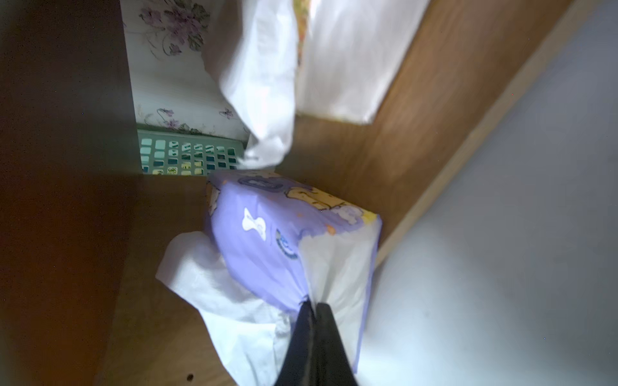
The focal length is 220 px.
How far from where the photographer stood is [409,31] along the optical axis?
0.084m

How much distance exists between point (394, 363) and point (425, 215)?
0.258 ft

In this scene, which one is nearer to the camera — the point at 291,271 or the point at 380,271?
the point at 291,271

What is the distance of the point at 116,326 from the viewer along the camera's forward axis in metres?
0.182

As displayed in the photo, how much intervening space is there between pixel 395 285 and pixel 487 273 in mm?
45

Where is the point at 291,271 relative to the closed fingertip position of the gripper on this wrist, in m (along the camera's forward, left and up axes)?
(-0.006, 0.008, 0.020)

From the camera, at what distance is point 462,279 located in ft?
0.294

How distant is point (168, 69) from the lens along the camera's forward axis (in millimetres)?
345

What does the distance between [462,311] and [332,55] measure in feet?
0.361

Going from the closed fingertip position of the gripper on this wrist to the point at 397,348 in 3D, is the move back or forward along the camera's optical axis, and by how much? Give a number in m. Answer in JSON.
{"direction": "forward", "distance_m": 0.021}

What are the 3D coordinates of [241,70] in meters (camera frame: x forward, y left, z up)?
(0.079, 0.025, 0.041)

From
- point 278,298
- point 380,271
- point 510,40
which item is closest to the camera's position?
point 510,40

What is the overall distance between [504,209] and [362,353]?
0.378 ft

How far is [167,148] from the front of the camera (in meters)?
0.409

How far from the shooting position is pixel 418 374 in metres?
0.106

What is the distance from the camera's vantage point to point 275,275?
0.098 meters

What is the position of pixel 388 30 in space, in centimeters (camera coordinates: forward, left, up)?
(8.3, -3.0, 5.8)

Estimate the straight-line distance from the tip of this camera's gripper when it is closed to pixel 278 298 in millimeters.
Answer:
16

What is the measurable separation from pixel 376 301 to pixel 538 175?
9.5cm

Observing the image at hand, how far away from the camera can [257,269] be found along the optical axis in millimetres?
107

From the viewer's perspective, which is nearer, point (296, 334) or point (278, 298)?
point (296, 334)

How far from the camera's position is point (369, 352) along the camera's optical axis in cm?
13.3

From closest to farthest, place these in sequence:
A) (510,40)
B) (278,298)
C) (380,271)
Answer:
(510,40) < (278,298) < (380,271)

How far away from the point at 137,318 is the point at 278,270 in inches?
7.14

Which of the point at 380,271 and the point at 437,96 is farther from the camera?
the point at 380,271

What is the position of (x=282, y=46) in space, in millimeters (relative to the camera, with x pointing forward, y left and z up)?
(76, 9, 47)

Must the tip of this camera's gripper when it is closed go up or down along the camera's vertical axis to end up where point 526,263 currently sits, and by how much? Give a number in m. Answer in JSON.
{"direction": "up", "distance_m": 0.028}
